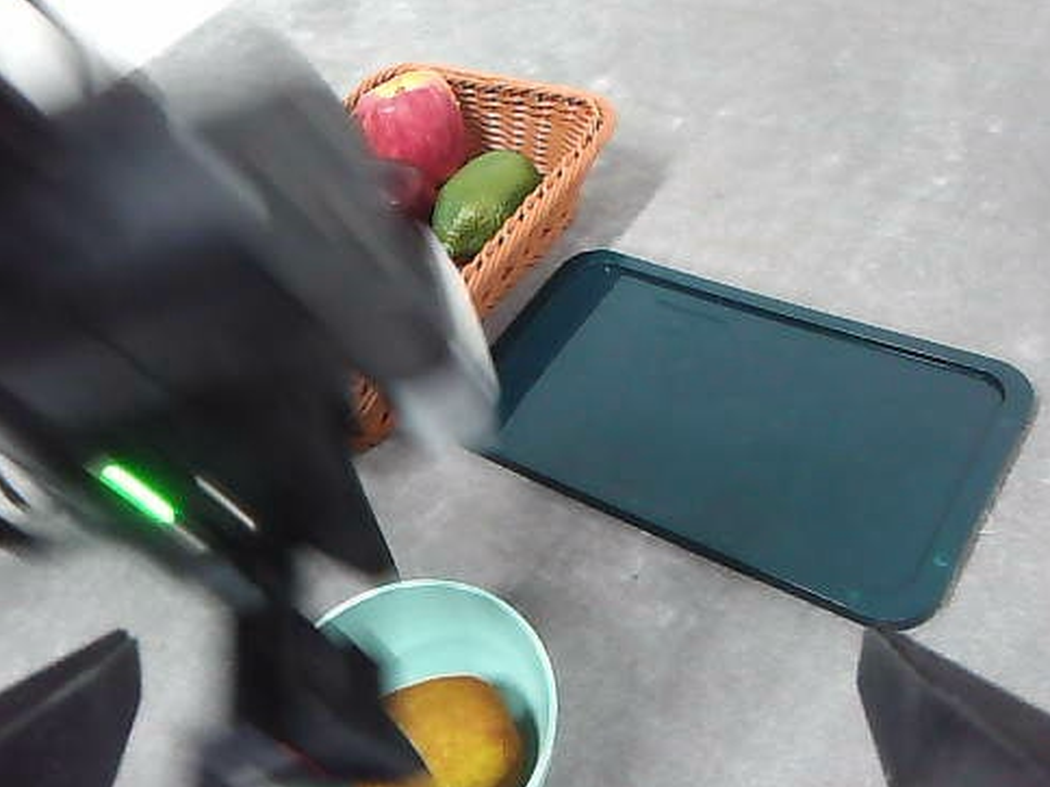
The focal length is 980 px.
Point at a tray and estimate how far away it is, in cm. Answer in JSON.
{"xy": [825, 454], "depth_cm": 47.5}
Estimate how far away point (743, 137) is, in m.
0.653
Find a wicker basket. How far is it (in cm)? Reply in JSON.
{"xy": [560, 128], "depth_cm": 61.7}
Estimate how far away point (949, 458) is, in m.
0.460
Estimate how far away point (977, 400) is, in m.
0.478
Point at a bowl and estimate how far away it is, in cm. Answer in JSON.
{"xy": [426, 627], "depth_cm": 42.5}
